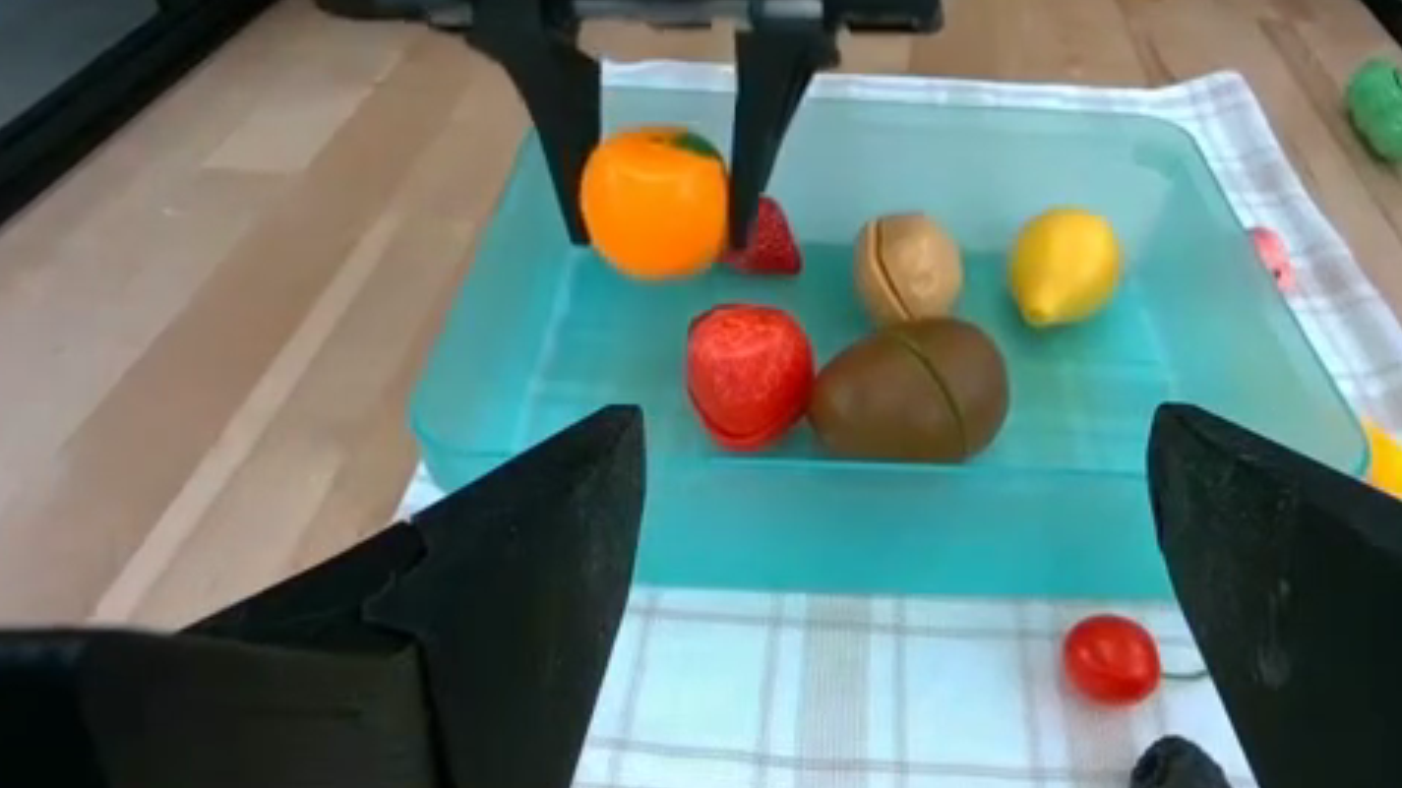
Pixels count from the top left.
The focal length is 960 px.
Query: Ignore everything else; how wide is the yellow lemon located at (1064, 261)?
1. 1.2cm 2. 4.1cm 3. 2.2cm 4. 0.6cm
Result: 2
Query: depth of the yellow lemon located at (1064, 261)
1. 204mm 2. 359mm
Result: 2
